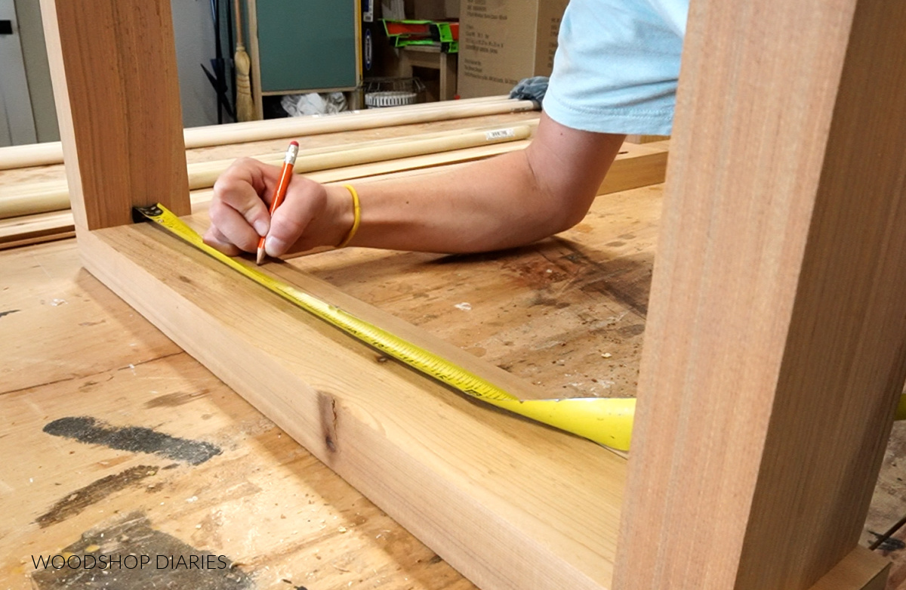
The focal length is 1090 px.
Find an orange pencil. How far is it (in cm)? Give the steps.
Position in the image: (280, 189)
Edges: (257, 263), (295, 141)
Size in the image = √((295 − 257)² + (263 − 141)²) = 128 px
Real size ≈ 11.4 cm
Distance from the camera = focal length × real size / size in the image = 1090 × 11.4 / 128 = 97.1 cm
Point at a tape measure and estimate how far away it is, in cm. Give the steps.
Position in the image: (556, 414)
Edges: (139, 211), (628, 443)
Size in the image = √((628 − 139)² + (443 − 211)²) = 541 px
Real size ≈ 37.1 cm
Distance from the camera = focal length × real size / size in the image = 1090 × 37.1 / 541 = 74.7 cm
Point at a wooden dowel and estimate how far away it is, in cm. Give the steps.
Position in the image: (343, 122)
Edges: (186, 139), (534, 106)
Size in the image = √((534 − 186)² + (139 − 106)²) = 350 px
Real size ≈ 50.3 cm
Distance from the camera = focal length × real size / size in the image = 1090 × 50.3 / 350 = 156.6 cm
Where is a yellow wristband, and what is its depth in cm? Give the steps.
Position in the image: (355, 217)
Edges: (345, 246), (352, 185)
Size in the image = √((352 − 345)² + (246 − 185)²) = 61 px
Real size ≈ 5.8 cm
Distance from the camera = focal length × real size / size in the image = 1090 × 5.8 / 61 = 103.6 cm
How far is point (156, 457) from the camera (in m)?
0.753
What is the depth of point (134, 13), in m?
0.967
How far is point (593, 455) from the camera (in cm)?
69.2
